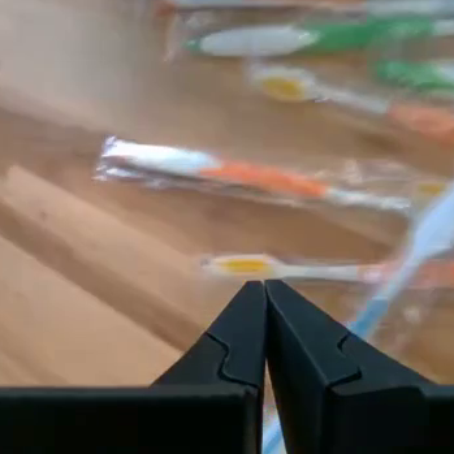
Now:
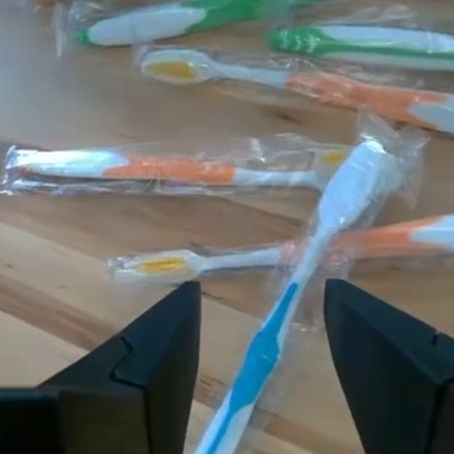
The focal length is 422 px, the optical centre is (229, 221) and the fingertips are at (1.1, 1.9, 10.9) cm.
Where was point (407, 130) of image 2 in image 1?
out of view
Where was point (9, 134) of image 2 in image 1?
[112, 126]
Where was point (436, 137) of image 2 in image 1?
out of view
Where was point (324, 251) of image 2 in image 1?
[412, 276]
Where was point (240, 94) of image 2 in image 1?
[339, 117]
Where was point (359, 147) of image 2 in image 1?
out of view
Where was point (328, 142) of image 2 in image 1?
[425, 173]
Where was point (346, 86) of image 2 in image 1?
[448, 123]
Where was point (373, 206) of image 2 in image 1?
out of view
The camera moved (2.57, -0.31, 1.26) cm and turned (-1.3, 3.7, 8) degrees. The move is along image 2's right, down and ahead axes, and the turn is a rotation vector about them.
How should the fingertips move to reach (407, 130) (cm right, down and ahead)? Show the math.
In image 1: out of view, so can't triangulate
Depth ≈ 15.5 cm
Right of the camera = (x − centre x) × depth ÷ focal length = (407 − 229) × 15.5 ÷ 422 = 6.5 cm
Down from the camera = (y − centre y) × depth ÷ focal length = (130 − 221) × 15.5 ÷ 422 = -3.3 cm
From the fingertips = (right, down, depth) − fingertips = (6.5, -3.3, 15.5) − (1.1, 1.9, 10.9) = (5.4, -5.2, 4.6) cm
Between the fingers? no
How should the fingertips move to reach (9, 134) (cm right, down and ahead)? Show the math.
In image 1: (112, 126)
Lens distortion: small
Without the rotation = (112, 126) rotated by (1.3, -3.7, -8) degrees = (68, 133)
Parallax in x = 68 − 9 = 59 px
Pixels from centre = 68 − 229 = -161 px
Depth = (focal length × move right − pixels from centre × move ahead) ÷ parallax = (422 × 2.57 − (-161) × 1.26) ÷ 59 = (1084.54 − (-202.86)) ÷ 59 = 1287.4 ÷ 59 = 21.8 cm
Right of the camera = (x − centre x) × depth ÷ focal length = (9 − 229) × 21.8 ÷ 422 = -11.4 cm
Down from the camera = (y − centre y) × depth ÷ focal length = (134 − 221) × 21.8 ÷ 422 = -4.5 cm
From the fingertips = (right, down, depth) − fingertips = (-11.4, -4.5, 21.8) − (1.1, 1.9, 10.9) = (-12.5, -6.4, 10.9) cm
Between the fingers? no
